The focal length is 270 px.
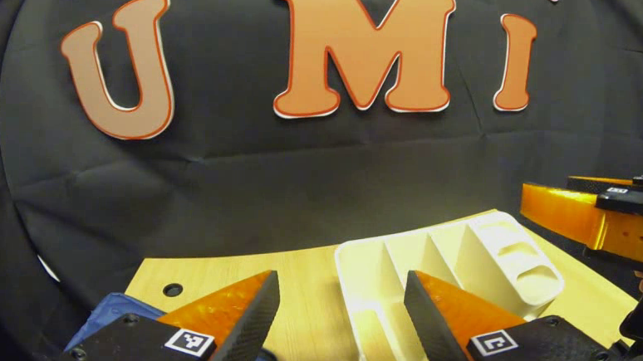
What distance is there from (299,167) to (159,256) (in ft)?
1.780

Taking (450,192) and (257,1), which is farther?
(450,192)

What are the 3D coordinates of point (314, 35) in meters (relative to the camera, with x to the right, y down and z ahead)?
(-0.017, -0.297, 0.412)

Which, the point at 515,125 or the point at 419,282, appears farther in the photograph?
the point at 515,125

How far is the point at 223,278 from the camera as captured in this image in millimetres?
611

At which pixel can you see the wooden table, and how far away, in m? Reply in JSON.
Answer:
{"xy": [313, 329], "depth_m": 0.455}

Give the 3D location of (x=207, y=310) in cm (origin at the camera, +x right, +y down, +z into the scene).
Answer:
(-5.1, 6.6, 9.7)

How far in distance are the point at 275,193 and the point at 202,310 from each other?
0.501 metres

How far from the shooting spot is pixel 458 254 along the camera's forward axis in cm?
48.4

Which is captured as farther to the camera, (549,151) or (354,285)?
(549,151)

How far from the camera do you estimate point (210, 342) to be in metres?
0.070

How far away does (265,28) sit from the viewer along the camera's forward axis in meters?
0.397

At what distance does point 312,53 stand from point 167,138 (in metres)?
0.347

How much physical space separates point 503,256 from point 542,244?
39.0 centimetres

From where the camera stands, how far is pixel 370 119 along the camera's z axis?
0.523m

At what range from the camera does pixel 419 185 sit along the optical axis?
629 mm

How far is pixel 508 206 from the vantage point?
72.2 cm

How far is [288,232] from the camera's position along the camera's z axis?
66.6cm

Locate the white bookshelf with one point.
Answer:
(449, 274)
